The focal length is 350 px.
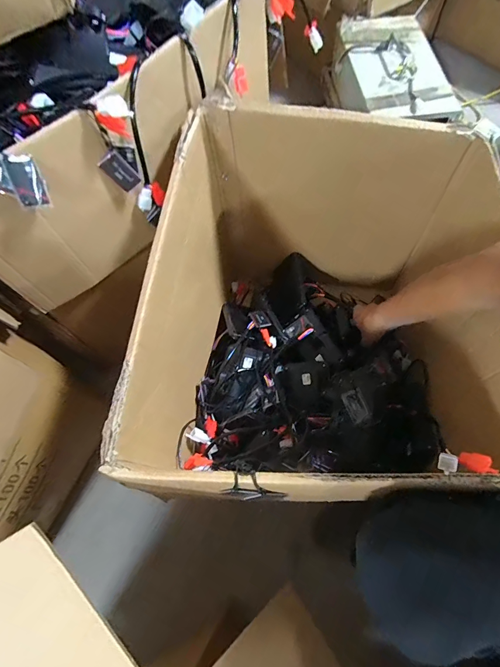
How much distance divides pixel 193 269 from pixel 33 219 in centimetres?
22.9

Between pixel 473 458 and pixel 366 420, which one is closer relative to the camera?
pixel 473 458

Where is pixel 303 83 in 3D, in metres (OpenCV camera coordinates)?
(0.196, -0.821, 1.281)

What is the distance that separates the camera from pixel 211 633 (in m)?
0.480

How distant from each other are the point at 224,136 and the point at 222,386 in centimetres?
42.3

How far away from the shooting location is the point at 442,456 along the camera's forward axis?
1.098 ft

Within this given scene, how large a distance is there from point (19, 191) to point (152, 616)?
1.895 feet

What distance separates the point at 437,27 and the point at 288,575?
5.759ft

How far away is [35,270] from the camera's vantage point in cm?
56.7

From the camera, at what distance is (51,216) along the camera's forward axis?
0.530 m

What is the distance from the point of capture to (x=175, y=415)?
0.617 meters

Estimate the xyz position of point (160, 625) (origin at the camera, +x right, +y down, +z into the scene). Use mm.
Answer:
(-123, 412, 470)

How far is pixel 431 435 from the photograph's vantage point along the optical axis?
54.9cm

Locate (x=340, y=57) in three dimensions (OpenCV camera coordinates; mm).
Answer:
(260, -740, 1040)

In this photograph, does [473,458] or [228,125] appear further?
[228,125]

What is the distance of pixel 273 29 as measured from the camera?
0.708 m

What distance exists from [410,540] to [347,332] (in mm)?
479

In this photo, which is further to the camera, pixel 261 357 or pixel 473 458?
pixel 261 357

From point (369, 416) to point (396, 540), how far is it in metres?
0.270

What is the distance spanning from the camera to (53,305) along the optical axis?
62.0 centimetres

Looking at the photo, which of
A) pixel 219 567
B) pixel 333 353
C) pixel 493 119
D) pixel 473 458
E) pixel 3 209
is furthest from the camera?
pixel 493 119

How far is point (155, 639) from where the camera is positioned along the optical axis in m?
0.452

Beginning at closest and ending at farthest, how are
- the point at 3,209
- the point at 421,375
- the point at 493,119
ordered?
the point at 3,209
the point at 421,375
the point at 493,119
